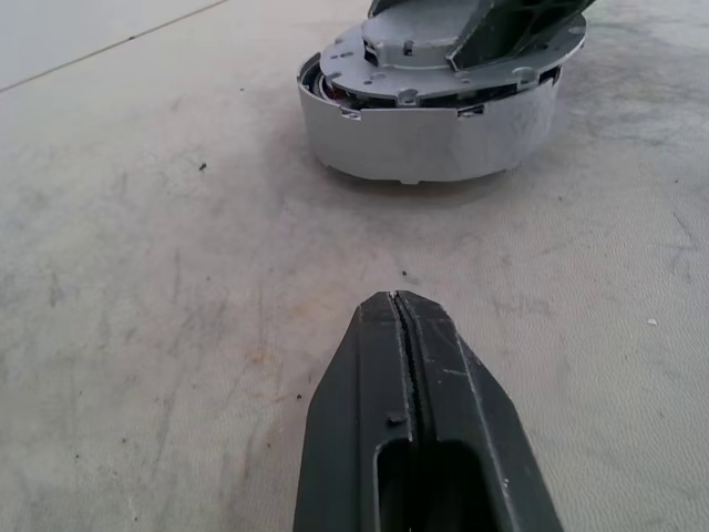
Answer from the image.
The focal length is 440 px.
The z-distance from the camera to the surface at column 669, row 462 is 8 cm.
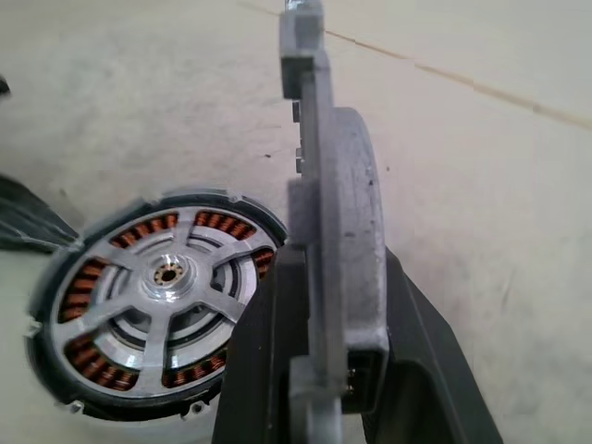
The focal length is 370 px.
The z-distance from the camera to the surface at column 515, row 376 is 12 cm.
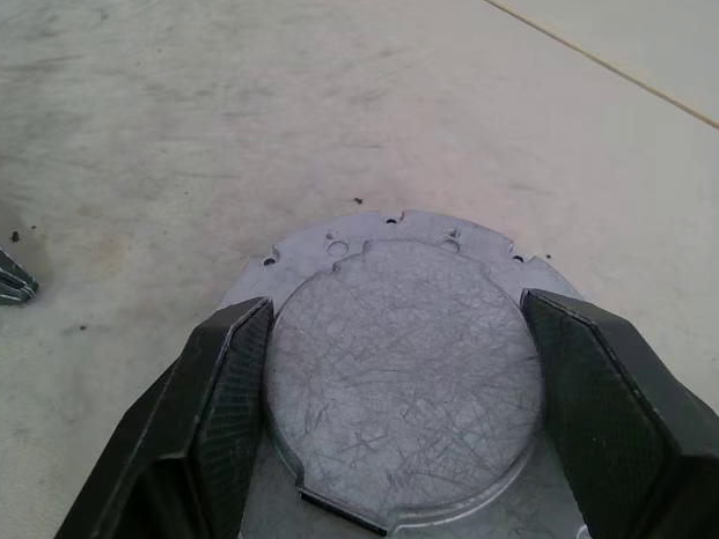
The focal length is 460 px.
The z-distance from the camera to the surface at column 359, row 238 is 11 cm.
